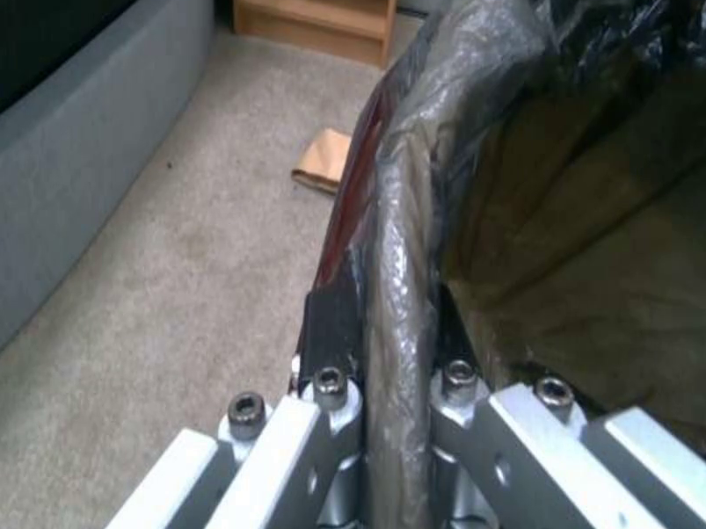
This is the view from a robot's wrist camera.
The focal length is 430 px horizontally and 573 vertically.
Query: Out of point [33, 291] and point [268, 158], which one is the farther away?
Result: point [268, 158]
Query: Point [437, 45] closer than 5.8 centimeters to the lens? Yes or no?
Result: no
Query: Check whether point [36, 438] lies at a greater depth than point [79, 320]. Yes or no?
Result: no
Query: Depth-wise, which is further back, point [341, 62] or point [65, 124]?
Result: point [341, 62]
